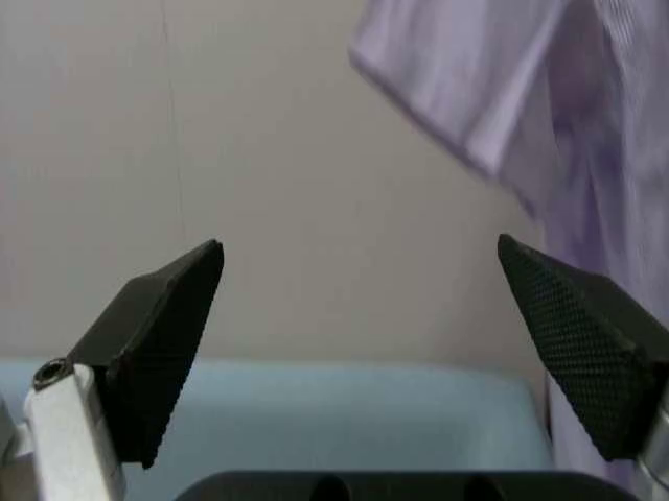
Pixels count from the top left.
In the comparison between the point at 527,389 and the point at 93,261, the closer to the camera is the point at 527,389.
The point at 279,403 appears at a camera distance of 645mm.
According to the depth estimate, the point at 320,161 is 636mm from the camera.
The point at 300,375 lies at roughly 679mm from the camera.
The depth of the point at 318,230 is 653mm.
